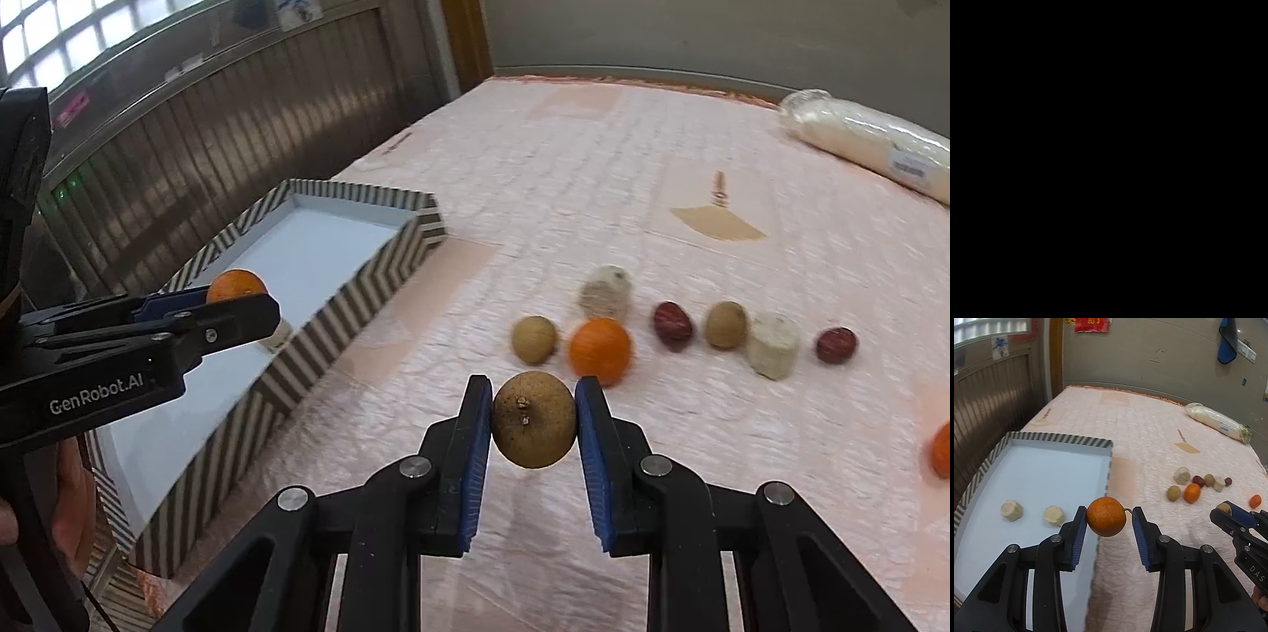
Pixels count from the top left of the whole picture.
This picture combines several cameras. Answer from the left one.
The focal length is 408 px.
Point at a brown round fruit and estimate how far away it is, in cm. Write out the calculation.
Location: (534, 429)
Endpoints: (534, 369), (534, 469)
Apparent span = 469 − 369 = 100 px
Actual span ≈ 2.9 cm
Depth = focal length × actual span / apparent span = 408 × 2.9 / 100 = 11.8 cm
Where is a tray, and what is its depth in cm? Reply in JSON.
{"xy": [365, 300], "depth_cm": 24.4}
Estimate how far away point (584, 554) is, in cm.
13.7
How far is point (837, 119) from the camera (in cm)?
30.2
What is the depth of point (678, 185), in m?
0.323
